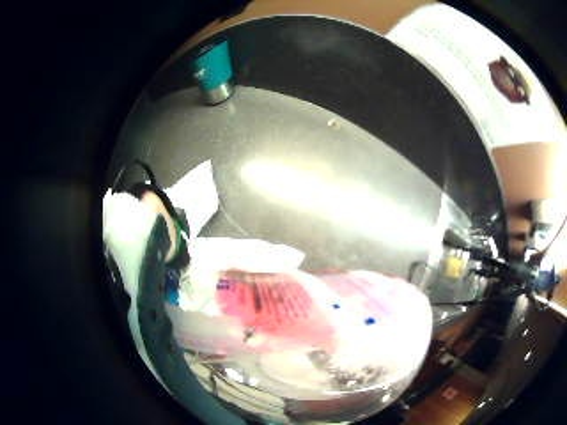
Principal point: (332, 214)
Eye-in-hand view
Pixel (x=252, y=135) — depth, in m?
About 0.245 metres from the camera.
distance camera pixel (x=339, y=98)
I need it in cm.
Somewhere near 24.4 centimetres.
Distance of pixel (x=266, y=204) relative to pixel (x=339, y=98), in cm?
My estimate is 26.6 centimetres.
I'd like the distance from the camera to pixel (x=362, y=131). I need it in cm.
Maybe 31.6 centimetres.
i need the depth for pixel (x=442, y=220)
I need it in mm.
I'd say 385 millimetres.
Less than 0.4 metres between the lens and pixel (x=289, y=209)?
Yes.
